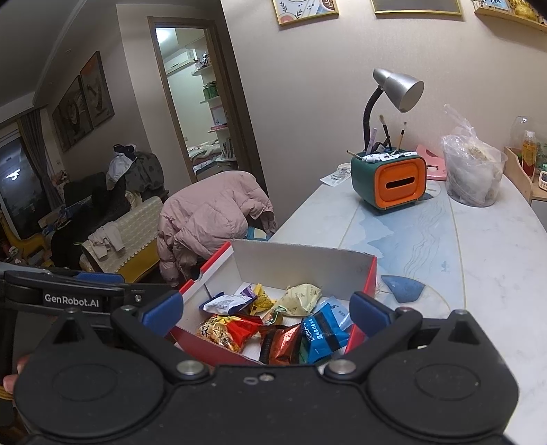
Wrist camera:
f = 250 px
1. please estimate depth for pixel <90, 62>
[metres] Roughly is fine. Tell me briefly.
The estimated depth of pixel <90, 62> from the camera is 1.7m.
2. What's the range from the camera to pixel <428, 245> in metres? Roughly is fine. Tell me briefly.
Pixel <428, 245> has a depth from the camera of 0.5m.
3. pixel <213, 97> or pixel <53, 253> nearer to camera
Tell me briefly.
Of pixel <213, 97> and pixel <53, 253>, the shallower in depth is pixel <53, 253>.
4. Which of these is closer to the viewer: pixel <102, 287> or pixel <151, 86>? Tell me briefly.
Of the two, pixel <102, 287> and pixel <151, 86>, the one nearest the camera is pixel <102, 287>.
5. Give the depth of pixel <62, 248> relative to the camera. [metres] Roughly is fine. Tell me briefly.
The depth of pixel <62, 248> is 1.6m.
